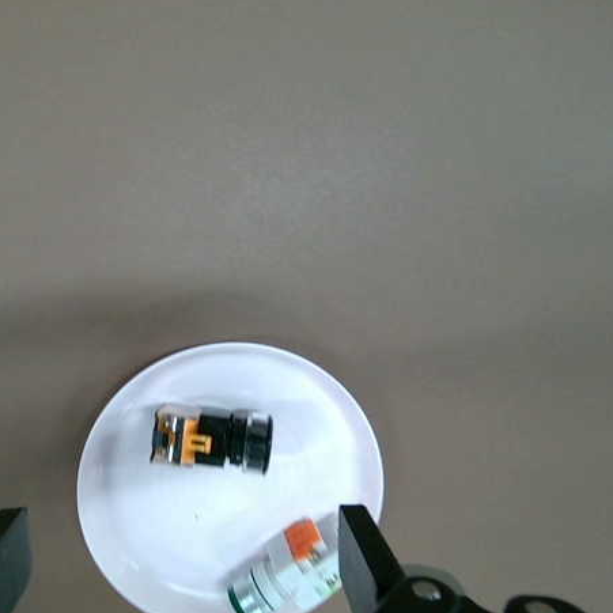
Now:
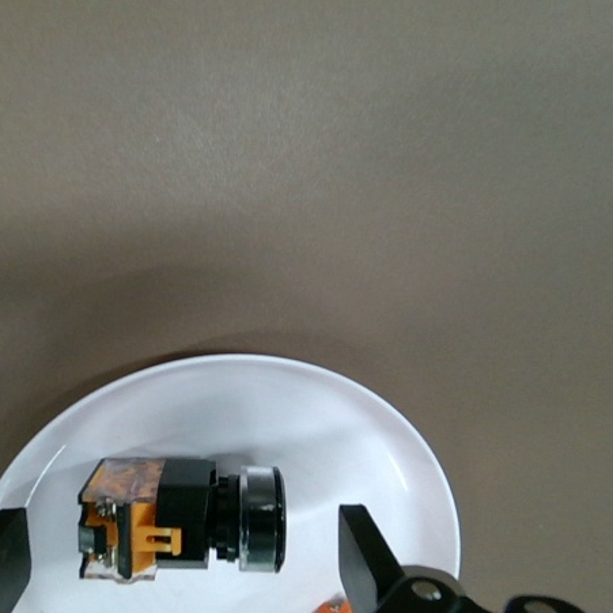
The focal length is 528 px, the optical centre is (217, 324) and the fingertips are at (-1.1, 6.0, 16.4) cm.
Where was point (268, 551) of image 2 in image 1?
[259, 460]
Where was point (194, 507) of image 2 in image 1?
[219, 429]
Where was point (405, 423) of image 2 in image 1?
[354, 402]
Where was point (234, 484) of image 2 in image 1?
[243, 422]
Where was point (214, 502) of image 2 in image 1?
[231, 428]
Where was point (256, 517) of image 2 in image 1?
[254, 439]
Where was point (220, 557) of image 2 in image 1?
[231, 462]
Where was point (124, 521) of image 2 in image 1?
[179, 429]
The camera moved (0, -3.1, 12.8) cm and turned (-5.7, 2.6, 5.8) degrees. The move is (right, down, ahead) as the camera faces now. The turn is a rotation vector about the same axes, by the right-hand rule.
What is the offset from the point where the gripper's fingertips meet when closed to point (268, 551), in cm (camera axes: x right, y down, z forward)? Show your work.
In image 1: (259, 460)
Lens distortion: small
With the camera's turn undone = (259, 460) rotated by (5.7, -2.6, -5.8) degrees = (245, 401)
Shift in y = 401 − 551 = -150 px
Pixels from centre = 401 − 324 = 77 px
Depth = (focal length × move down − pixels from centre × move ahead) ÷ shift = (528 × (-3.1) − 77 × 12.8) ÷ (-150) = (-1636.8 − 985.6) ÷ (-150) = -2622.4 ÷ (-150) = 17.5 cm
Right of the camera = (x − centre x) × depth ÷ focal length = (268 − 217) × 17.5 ÷ 528 = 1.7 cm
Down from the camera = (y − centre y) × depth ÷ focal length = (551 − 324) × 17.5 ÷ 528 = 7.5 cm
From the fingertips = (right, down, depth) − fingertips = (1.7, 7.5, 17.5) − (-1.1, 6.0, 16.4) = (2.8, 1.5, 1.1) cm
Between the fingers? maybe
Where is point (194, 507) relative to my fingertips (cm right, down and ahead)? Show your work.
In image 1: (219, 429)
Lens distortion: small
With the camera's turn undone = (219, 429) rotated by (5.7, -2.6, -5.8) degrees = (203, 376)
Shift in y = 376 − 507 = -131 px
Pixels from centre = 376 − 324 = 52 px
Depth = (focal length × move down − pixels from centre × move ahead) ÷ shift = (528 × (-3.1) − 52 × 12.8) ÷ (-131) = (-1636.8 − 665.6) ÷ (-131) = -2302.4 ÷ (-131) = 17.6 cm
Right of the camera = (x − centre x) × depth ÷ focal length = (194 − 217) × 17.6 ÷ 528 = -0.8 cm
Down from the camera = (y − centre y) × depth ÷ focal length = (507 − 324) × 17.6 ÷ 528 = 6.1 cm
From the fingertips = (right, down, depth) − fingertips = (-0.8, 6.1, 17.6) − (-1.1, 6.0, 16.4) = (0.3, 0.1, 1.2) cm
Between the fingers? maybe
